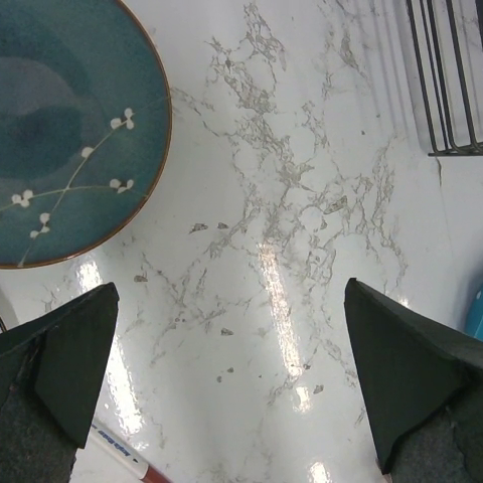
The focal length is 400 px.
Operator: Depth of the plate located at (39, 110) from the viewer in meters? Format: JSON
Robot: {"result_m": 0.288}
Operator: Where is the plate located at (39, 110) left-right relative to the gripper fingers, and how far in meters? Format: JSON Count right as positive.
Robot: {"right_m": -0.141}
